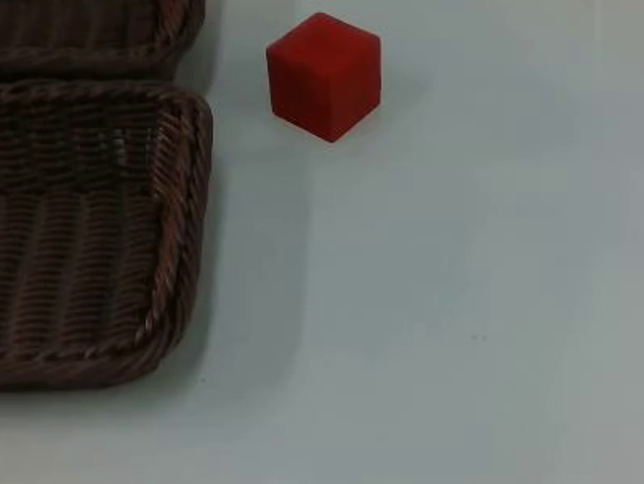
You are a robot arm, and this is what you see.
The camera's distance to the surface at (37, 334) comes out to 48.4 cm.
The camera's distance to the surface at (72, 266) comes out to 51.7 cm.
The camera's distance to the surface at (390, 481) comes out to 43.3 cm.
The camera's distance to the surface at (571, 270) comes out to 52.1 cm.
The camera's distance to the surface at (430, 433) comes out to 45.0 cm.
The camera's distance to the surface at (412, 31) comes out to 68.0 cm.
The camera depth at the surface at (92, 316) is 49.1 cm.
